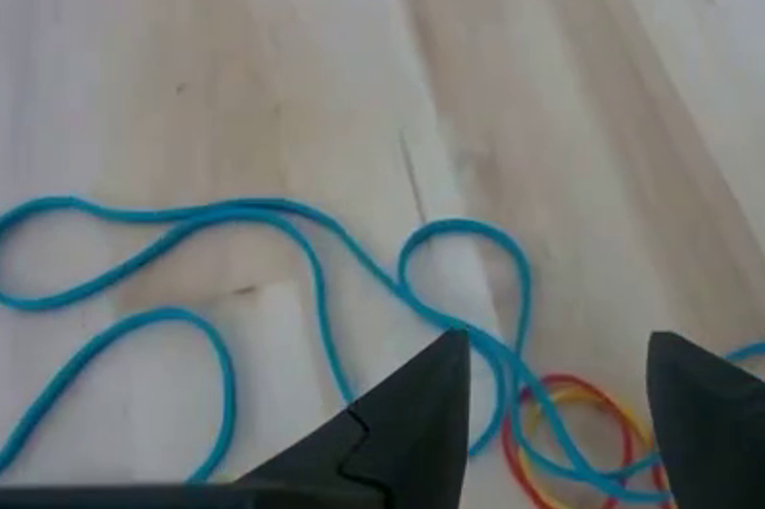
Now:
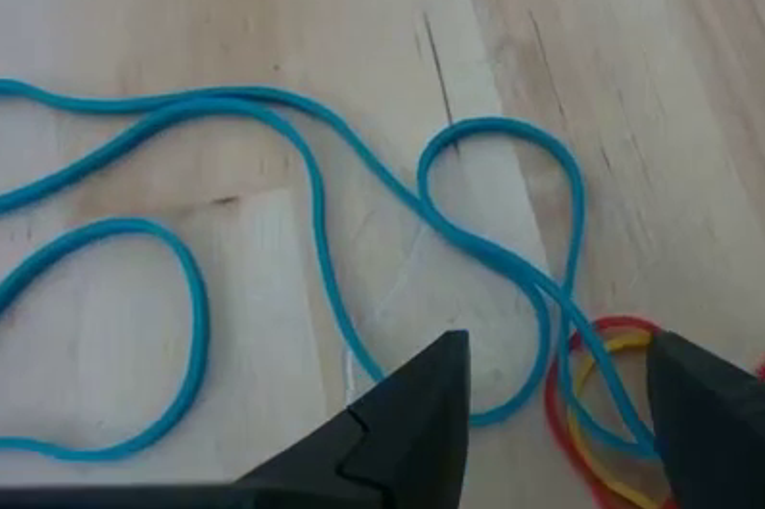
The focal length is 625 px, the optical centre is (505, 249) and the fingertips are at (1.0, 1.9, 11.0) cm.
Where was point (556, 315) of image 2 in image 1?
[509, 377]
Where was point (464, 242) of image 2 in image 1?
[436, 320]
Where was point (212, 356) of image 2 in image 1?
[238, 420]
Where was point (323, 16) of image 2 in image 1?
[319, 137]
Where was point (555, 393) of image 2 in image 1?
[509, 435]
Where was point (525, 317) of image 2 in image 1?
[485, 379]
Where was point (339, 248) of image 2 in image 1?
[338, 326]
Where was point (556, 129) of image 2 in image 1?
[508, 227]
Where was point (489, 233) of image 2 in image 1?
[455, 312]
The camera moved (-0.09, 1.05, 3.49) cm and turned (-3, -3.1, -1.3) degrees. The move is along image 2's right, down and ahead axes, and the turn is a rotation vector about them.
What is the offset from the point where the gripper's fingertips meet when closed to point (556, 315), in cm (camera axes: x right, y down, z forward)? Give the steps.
Match in image 1: (509, 377)
Lens distortion: small
Corrected for the turn = (509, 377) rotated by (3, 3.1, 1.3) degrees = (540, 344)
Disparity in y = 344 - 315 = 29 px
Pixels from centre = 344 - 249 = 95 px
Depth = (focal length × move down - pixels from centre × move ahead) / disparity = (625 × 1.05 - 95 × 3.49) / 29 = (656.25 - 331.55) / 29 = 324.7 / 29 = 11.2 cm
Right of the camera = (x - centre x) × depth / focal length = (556 - 505) × 11.2 / 625 = 0.9 cm
Down from the camera = (y - centre y) × depth / focal length = (315 - 249) × 11.2 / 625 = 1.2 cm
From the fingertips = (right, down, depth) - fingertips = (0.9, 1.2, 11.2) - (1.0, 1.9, 11.0) = (-0.1, -0.7, 0.2) cm
Between the fingers? yes
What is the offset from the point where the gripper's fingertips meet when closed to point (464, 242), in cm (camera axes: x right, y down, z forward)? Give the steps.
Match in image 1: (436, 320)
Lens distortion: small
Corrected for the turn = (436, 320) rotated by (3, 3.1, 1.3) degrees = (469, 286)
Disparity in y = 286 - 242 = 44 px
Pixels from centre = 286 - 249 = 37 px
Depth = (focal length × move down - pixels from centre × move ahead) / disparity = (625 × 1.05 - 37 × 3.49) / 44 = (656.25 - 129.13) / 44 = 527.12 / 44 = 12.0 cm
Right of the camera = (x - centre x) × depth / focal length = (464 - 505) × 12.0 / 625 = -0.8 cm
Down from the camera = (y - centre y) × depth / focal length = (242 - 249) × 12.0 / 625 = -0.1 cm
From the fingertips = (right, down, depth) - fingertips = (-0.8, -0.1, 12.0) - (1.0, 1.9, 11.0) = (-1.8, -2.0, 1.0) cm
Between the fingers? no
